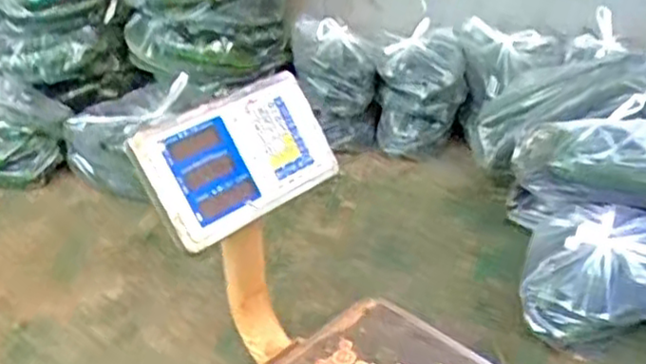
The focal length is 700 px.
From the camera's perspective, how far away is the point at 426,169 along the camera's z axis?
1.411 meters

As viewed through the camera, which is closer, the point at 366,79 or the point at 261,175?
the point at 261,175

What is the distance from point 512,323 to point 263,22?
79.1 centimetres

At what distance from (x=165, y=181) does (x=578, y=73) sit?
2.799 ft

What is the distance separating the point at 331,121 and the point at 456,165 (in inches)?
10.61

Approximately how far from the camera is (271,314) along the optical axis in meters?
0.975

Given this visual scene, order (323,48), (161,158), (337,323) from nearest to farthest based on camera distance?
1. (161,158)
2. (337,323)
3. (323,48)

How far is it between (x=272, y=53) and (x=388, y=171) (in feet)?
1.132

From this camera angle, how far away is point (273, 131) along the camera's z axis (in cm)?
84.7

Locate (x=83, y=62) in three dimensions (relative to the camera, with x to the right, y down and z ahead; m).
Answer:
(-0.514, -0.256, 1.505)

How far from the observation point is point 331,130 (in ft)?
4.748

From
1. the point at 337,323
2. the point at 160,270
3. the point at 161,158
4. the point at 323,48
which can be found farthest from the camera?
the point at 323,48

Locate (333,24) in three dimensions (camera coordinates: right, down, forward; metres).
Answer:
(0.022, -0.314, 1.393)

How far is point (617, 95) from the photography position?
4.047 ft

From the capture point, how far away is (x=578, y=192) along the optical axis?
1.130 meters

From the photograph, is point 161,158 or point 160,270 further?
point 160,270

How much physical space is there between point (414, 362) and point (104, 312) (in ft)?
1.708

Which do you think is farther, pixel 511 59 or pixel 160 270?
pixel 511 59

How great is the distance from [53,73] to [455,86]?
0.853 m

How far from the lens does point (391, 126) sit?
1411mm

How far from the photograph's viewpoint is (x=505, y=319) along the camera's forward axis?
1.083 meters

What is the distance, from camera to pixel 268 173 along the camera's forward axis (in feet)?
2.752

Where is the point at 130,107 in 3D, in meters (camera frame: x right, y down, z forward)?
(-0.398, -0.153, 1.453)
